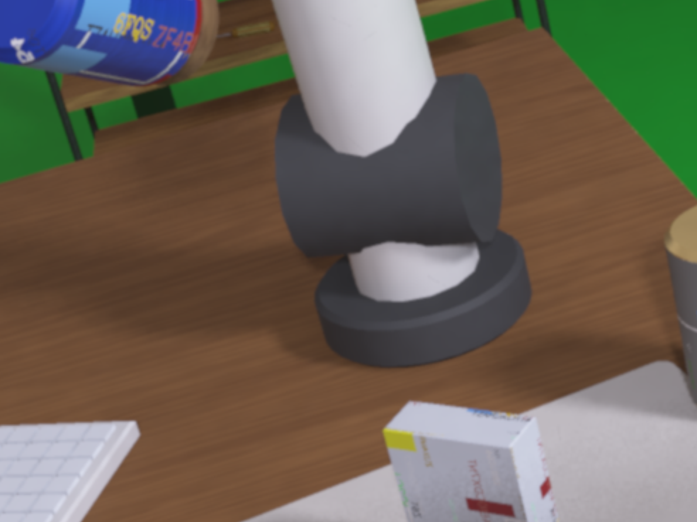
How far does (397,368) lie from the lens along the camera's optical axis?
1155 millimetres

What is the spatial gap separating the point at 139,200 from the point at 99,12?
78.0 cm

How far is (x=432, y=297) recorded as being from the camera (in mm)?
1154

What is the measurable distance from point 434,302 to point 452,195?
84 millimetres

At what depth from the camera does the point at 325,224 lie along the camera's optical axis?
113.4cm

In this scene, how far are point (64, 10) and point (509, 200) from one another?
26.03 inches

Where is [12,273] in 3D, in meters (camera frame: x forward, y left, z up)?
(1.441, 0.273, -0.010)

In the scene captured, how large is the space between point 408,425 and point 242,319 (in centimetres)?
37.6

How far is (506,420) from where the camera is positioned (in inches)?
35.16

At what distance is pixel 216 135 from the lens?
1.609 metres

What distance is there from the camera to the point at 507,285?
1153mm

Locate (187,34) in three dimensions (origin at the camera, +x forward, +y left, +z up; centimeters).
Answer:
(80.0, 7.2, 10.2)

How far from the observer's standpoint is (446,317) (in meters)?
1.133

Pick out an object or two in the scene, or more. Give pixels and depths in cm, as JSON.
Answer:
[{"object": "jar", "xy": [85, 12], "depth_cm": 73.3}]

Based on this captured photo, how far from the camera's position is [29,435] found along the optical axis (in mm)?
1157
